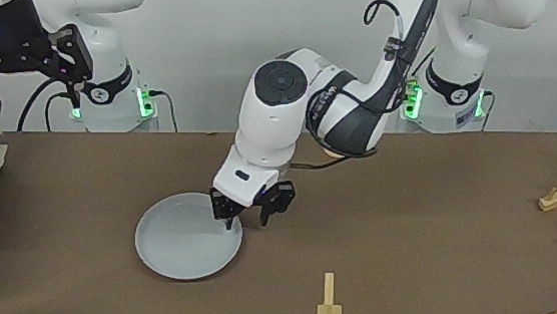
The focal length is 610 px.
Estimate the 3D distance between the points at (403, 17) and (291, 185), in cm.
31.8
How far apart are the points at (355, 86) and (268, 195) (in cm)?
21.5
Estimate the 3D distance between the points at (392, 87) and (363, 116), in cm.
5.7
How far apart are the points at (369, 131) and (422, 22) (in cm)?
15.7
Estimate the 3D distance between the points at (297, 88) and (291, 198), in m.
0.270
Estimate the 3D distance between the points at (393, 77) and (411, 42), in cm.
5.0
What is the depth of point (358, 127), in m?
0.822
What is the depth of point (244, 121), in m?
0.812
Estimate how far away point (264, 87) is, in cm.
77.0
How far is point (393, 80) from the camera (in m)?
0.825
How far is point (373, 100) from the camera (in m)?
0.825
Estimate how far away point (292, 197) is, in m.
1.011
